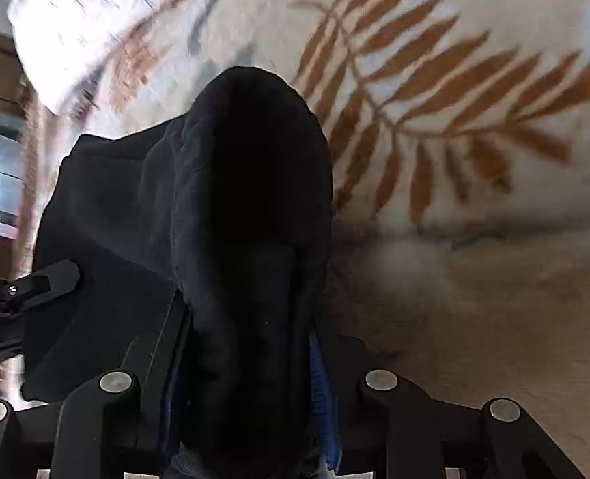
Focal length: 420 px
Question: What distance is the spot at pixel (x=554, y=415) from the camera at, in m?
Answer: Approx. 0.095 m.

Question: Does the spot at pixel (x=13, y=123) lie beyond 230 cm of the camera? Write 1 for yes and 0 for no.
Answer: 0

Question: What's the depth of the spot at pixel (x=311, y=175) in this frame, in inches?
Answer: Approx. 5.1 in.

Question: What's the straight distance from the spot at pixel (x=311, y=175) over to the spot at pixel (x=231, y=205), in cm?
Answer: Approx. 2.7 cm.

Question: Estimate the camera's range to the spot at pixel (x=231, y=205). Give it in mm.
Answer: Approx. 123 mm.

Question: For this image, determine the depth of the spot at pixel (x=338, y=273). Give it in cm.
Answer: Approx. 16.5 cm.

